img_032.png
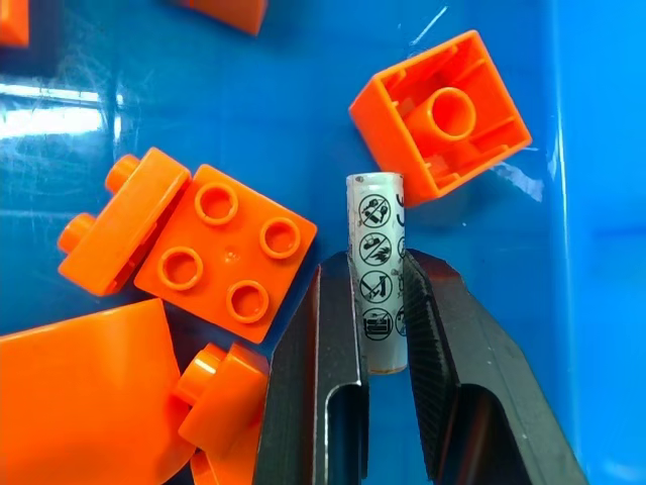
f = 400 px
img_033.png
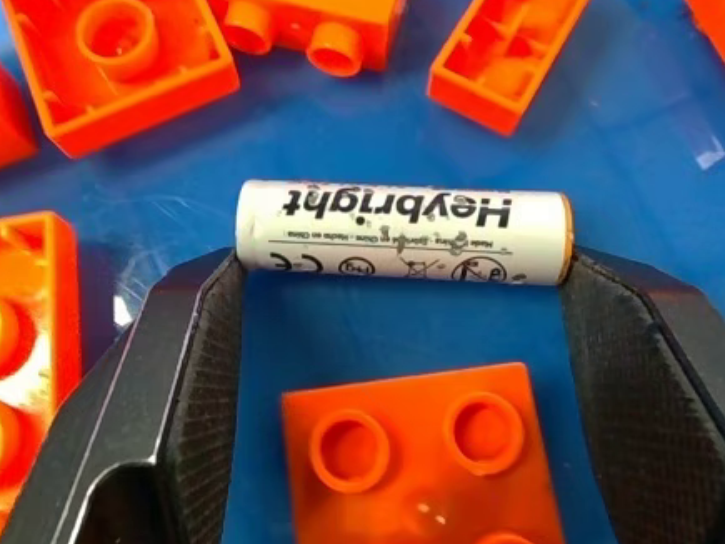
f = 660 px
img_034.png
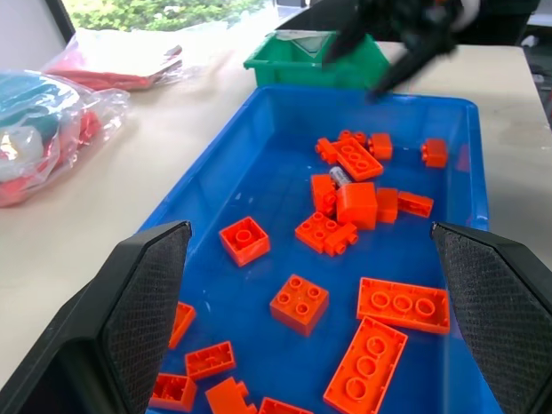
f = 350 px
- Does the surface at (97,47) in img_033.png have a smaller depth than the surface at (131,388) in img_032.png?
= No.
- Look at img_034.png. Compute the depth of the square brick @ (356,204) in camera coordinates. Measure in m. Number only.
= 0.280
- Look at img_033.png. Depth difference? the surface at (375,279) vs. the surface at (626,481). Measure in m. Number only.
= 0.029
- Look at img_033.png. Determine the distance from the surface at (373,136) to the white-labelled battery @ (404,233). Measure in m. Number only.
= 0.024
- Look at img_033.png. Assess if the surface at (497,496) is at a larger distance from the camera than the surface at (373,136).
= No.
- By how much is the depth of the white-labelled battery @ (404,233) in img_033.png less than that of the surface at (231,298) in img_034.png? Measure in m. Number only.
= 0.162
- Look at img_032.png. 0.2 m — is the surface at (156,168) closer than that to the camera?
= Yes.
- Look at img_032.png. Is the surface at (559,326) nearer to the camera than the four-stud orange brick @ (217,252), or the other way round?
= four-stud orange brick @ (217,252)
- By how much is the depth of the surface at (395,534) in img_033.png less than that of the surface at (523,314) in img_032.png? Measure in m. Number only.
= 0.034
